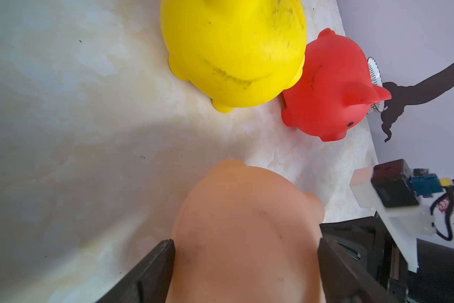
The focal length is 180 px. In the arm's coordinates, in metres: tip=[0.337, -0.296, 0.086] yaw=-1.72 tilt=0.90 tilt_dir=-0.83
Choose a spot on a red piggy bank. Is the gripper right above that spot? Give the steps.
Red piggy bank: at (326, 94)
Spot straight below the gripper: (243, 251)
Gap right in the picture ≈ 0.123 m
Gap up in the picture ≈ 0.127 m
Picture right, in the arm's axes = (cos(yaw), sin(yaw)) = (cos(-1.72), sin(-1.72)) = (-0.149, -0.989)
Picture up, in the arm's axes = (-sin(yaw), cos(yaw)) = (0.989, -0.149)
Move = gap right × picture right + gap up × picture up = 0.123 × (-0.149, -0.989) + 0.127 × (0.989, -0.149) = (0.107, -0.141) m
New position = tip + move = (0.337, -0.296) + (0.107, -0.141) = (0.444, -0.437) m
Distance to move = √(0.107² + (-0.141)²) = 0.177 m
Lined up (within 0.02 m)? 0.177 ≥ 0.02, so no
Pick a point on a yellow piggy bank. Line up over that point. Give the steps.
Yellow piggy bank: at (233, 50)
Spot straight below the gripper: (243, 251)
Gap right in the picture ≈ -0.009 m
Gap up in the picture ≈ 0.109 m
Picture right, in the arm's axes = (cos(yaw), sin(yaw)) = (cos(-1.72), sin(-1.72)) = (-0.149, -0.989)
Picture up, in the arm's axes = (-sin(yaw), cos(yaw)) = (0.989, -0.149)
Move = gap right × picture right + gap up × picture up = -0.009 × (-0.149, -0.989) + 0.109 × (0.989, -0.149) = (0.109, -0.007) m
New position = tip + move = (0.337, -0.296) + (0.109, -0.007) = (0.446, -0.303) m
Distance to move = √(0.109² + (-0.007)²) = 0.109 m
Lined up to begin with (within 0.02 m)? 0.109 ≥ 0.02, so no
